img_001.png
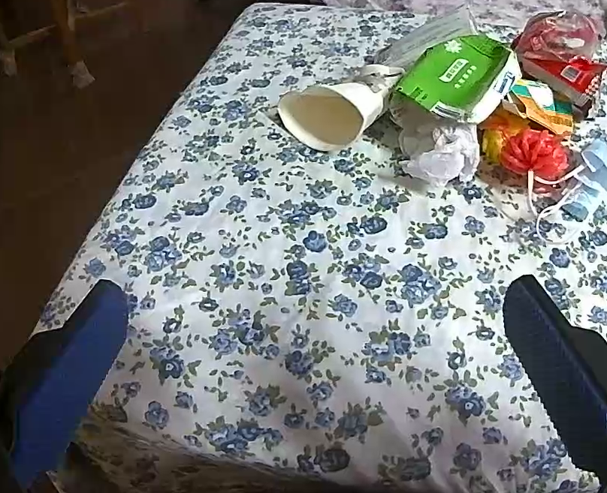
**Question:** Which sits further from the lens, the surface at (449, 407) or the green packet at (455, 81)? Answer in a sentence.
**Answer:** It would be the green packet at (455, 81).

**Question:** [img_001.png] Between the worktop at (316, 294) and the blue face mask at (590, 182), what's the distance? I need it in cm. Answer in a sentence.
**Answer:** That's roughly 20.7 cm.

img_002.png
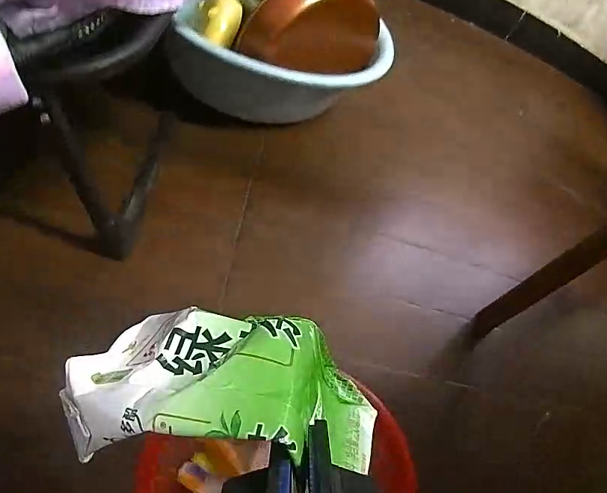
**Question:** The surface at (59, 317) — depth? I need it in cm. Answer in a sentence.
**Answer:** It's about 48.4 cm away.

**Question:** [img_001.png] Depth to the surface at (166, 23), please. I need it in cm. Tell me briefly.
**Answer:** 154.9 cm, roughly.

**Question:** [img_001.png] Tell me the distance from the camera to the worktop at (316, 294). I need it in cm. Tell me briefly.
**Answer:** 28.1 cm, roughly.

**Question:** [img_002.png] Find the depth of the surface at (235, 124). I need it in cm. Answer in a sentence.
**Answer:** The depth is 71.5 cm.

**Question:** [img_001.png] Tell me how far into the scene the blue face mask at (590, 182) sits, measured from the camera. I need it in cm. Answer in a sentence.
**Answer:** That's 28.4 cm.

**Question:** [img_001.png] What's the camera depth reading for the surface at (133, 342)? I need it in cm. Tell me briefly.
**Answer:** Somewhere near 26.3 cm.

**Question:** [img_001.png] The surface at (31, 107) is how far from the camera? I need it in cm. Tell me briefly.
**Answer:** Roughly 125.4 cm from the viewpoint.

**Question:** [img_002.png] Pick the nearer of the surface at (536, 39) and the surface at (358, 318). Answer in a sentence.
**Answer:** That would be the surface at (358, 318).

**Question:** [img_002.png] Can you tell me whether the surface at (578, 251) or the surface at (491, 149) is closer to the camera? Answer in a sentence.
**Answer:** The surface at (578, 251) is closer.

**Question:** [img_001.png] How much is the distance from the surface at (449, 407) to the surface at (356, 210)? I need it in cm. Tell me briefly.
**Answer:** Close to 14.9 cm.

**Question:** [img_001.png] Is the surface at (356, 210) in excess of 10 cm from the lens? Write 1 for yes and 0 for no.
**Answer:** 1

